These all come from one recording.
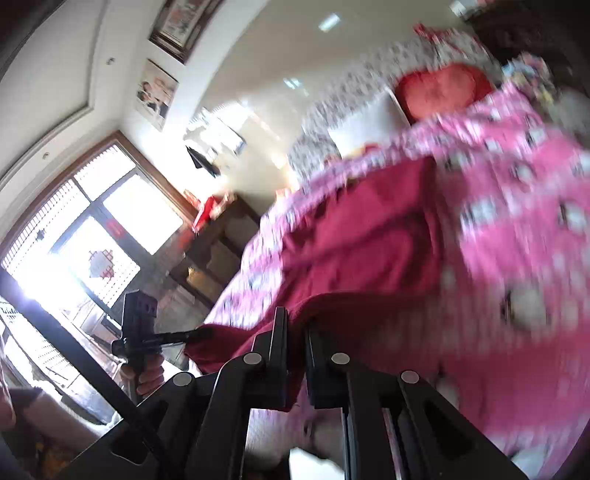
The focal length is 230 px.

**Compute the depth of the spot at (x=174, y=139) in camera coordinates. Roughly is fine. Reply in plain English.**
The spot at (x=174, y=139) sits 203 cm from the camera.

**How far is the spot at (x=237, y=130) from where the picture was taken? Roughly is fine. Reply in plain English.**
The camera is separated from the spot at (x=237, y=130) by 166 cm.

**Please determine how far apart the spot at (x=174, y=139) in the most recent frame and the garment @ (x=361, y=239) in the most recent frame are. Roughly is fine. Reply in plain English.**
The actual distance between the spot at (x=174, y=139) in the most recent frame and the garment @ (x=361, y=239) in the most recent frame is close to 250 cm.

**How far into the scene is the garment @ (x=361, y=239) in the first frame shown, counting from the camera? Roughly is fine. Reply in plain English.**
The garment @ (x=361, y=239) in the first frame shown sits 36 cm from the camera.

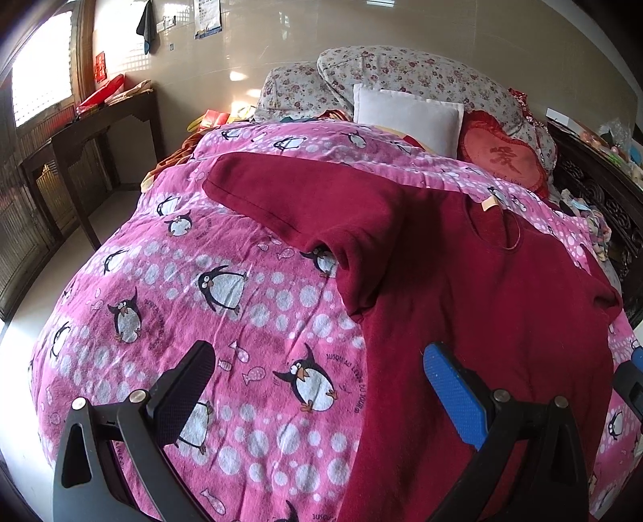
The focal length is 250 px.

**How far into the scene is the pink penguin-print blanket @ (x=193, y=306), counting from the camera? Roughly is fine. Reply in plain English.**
The z-distance from the camera to the pink penguin-print blanket @ (x=193, y=306) is 22 cm.

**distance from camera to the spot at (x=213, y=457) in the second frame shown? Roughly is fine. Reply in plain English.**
The camera's distance to the spot at (x=213, y=457) in the second frame shown comes out to 14 cm.

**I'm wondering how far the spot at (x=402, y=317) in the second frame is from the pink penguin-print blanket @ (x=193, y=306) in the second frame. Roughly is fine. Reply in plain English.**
The Euclidean distance from the pink penguin-print blanket @ (x=193, y=306) in the second frame to the spot at (x=402, y=317) in the second frame measures 20 cm.

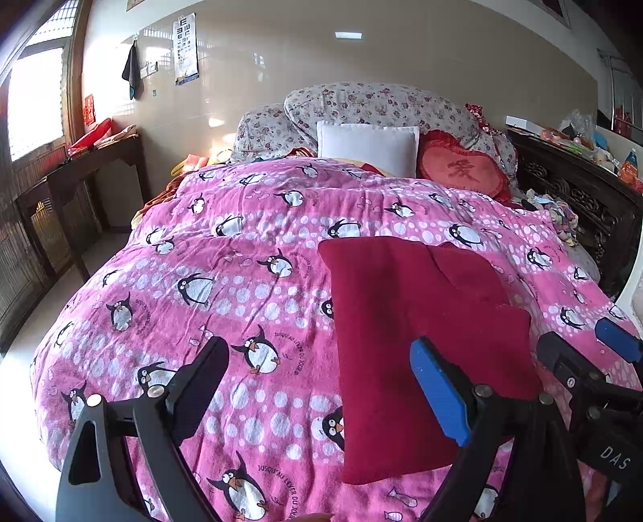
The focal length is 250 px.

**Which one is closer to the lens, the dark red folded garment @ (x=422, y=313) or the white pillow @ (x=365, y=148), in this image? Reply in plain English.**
The dark red folded garment @ (x=422, y=313) and the white pillow @ (x=365, y=148) differ in depth, and the closer of them is the dark red folded garment.

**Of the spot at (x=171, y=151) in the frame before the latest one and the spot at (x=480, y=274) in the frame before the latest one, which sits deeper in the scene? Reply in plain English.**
Looking at the spot at (x=171, y=151) in the frame before the latest one and the spot at (x=480, y=274) in the frame before the latest one, the one further back is the spot at (x=171, y=151) in the frame before the latest one.

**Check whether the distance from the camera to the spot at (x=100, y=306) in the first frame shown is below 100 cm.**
No

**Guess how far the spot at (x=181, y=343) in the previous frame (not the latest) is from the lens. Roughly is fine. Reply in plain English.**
From the lens, the spot at (x=181, y=343) in the previous frame (not the latest) is about 20 cm away.

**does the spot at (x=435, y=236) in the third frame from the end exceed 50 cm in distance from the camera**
No

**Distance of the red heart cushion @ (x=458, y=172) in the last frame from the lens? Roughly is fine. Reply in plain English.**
As far as I can tell, the red heart cushion @ (x=458, y=172) in the last frame is 78 cm from the camera.

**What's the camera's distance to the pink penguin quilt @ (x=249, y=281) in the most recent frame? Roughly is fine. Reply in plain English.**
From the lens, the pink penguin quilt @ (x=249, y=281) in the most recent frame is about 31 cm away.

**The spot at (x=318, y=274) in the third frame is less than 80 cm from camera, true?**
Yes

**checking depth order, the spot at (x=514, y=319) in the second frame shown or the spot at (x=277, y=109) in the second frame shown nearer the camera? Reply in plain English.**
In the comparison between the spot at (x=514, y=319) in the second frame shown and the spot at (x=277, y=109) in the second frame shown, the closer to the camera is the spot at (x=514, y=319) in the second frame shown.

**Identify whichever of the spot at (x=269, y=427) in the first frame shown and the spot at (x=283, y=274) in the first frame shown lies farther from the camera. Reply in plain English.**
Of the spot at (x=269, y=427) in the first frame shown and the spot at (x=283, y=274) in the first frame shown, the more remote from the camera is the spot at (x=283, y=274) in the first frame shown.

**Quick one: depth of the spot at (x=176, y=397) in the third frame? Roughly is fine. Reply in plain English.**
From the lens, the spot at (x=176, y=397) in the third frame is about 6 cm away.

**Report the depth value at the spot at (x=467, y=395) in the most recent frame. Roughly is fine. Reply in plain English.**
The spot at (x=467, y=395) in the most recent frame sits 7 cm from the camera.

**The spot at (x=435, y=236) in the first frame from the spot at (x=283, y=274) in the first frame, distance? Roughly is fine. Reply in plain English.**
distance from the spot at (x=435, y=236) in the first frame to the spot at (x=283, y=274) in the first frame is roughly 33 cm

